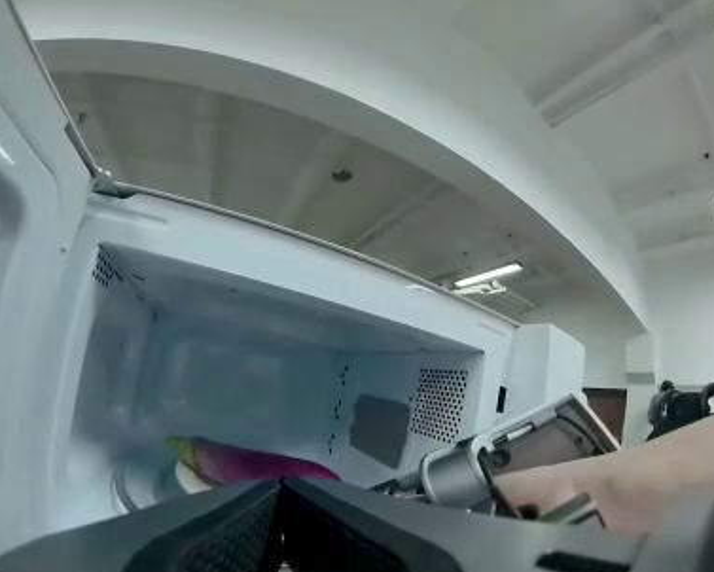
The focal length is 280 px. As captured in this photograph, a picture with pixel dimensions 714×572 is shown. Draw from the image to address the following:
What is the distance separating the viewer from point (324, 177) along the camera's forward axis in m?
2.96

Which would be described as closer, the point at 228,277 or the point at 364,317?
the point at 228,277

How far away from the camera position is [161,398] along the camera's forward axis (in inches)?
11.58

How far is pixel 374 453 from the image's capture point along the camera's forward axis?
29.8cm

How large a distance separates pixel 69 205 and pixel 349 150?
9.212 ft

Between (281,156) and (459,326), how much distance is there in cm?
290.9

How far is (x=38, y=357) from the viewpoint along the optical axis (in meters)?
0.07

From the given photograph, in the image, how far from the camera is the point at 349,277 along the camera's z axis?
6.81 inches

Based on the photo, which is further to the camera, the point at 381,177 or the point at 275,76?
the point at 381,177

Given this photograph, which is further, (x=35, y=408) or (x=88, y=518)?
(x=88, y=518)

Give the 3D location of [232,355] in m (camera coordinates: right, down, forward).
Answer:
(-0.168, 0.093, 0.355)

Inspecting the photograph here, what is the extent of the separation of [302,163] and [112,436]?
9.691 ft

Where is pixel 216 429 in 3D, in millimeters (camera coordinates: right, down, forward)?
(-184, 195, 323)

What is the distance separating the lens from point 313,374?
40.8cm

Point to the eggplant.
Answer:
[260,463]

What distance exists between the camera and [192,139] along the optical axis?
2.44m

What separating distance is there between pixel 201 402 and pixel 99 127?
3514mm

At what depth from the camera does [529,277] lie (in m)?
4.22
